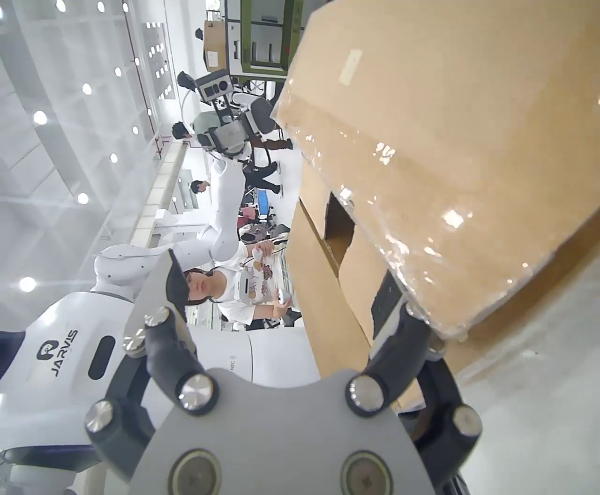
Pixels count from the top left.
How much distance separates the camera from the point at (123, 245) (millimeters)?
549mm.
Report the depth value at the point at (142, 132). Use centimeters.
578.1cm.
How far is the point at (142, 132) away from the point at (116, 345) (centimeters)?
715.4cm.
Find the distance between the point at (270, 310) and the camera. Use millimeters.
1263mm.
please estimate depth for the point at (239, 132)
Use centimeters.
42.6cm.
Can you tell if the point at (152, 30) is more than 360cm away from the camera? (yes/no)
Yes.
